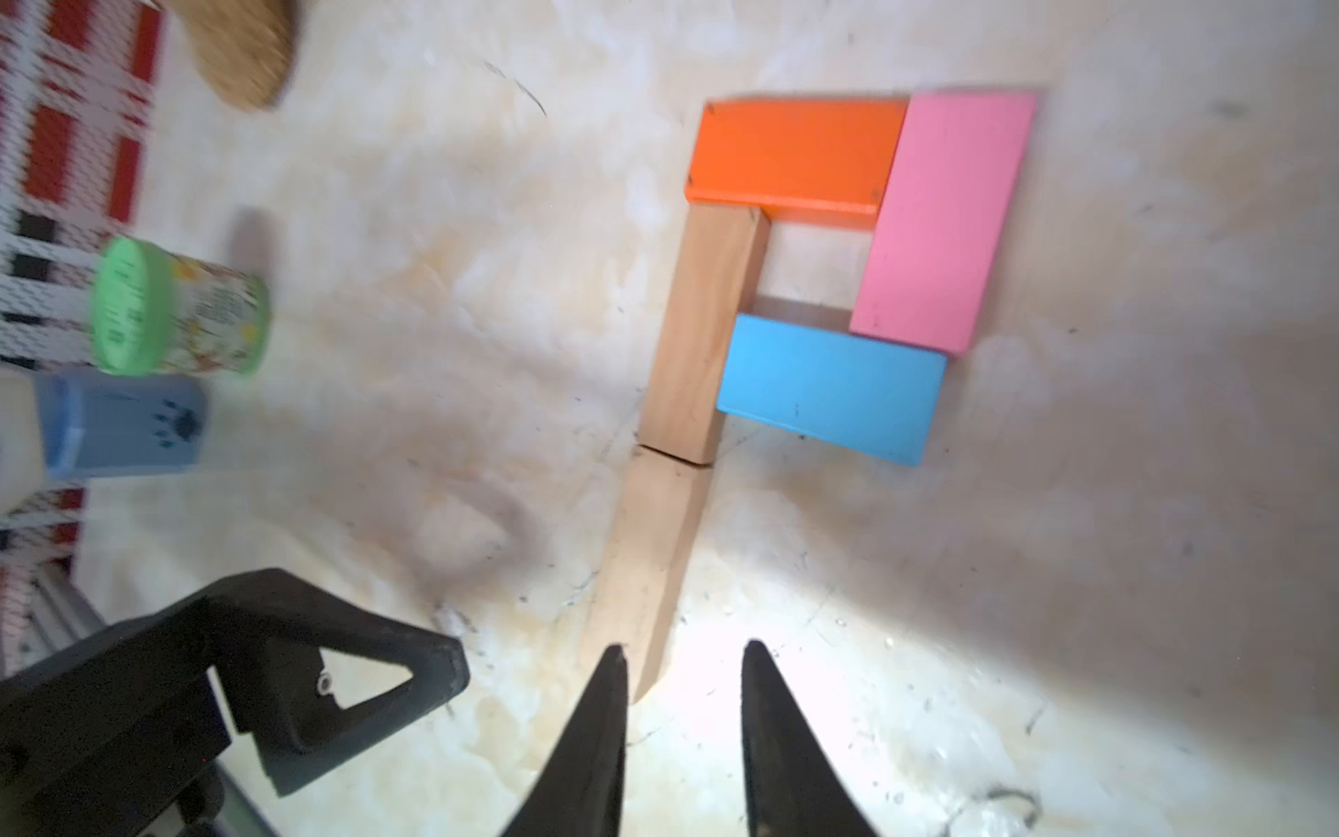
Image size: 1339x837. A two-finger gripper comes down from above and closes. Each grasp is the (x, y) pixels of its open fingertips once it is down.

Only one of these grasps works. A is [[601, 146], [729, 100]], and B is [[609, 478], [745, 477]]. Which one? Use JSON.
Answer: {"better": "B", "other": "slips"}

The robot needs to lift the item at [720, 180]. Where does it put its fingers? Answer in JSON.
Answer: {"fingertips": [[600, 410], [778, 482]]}

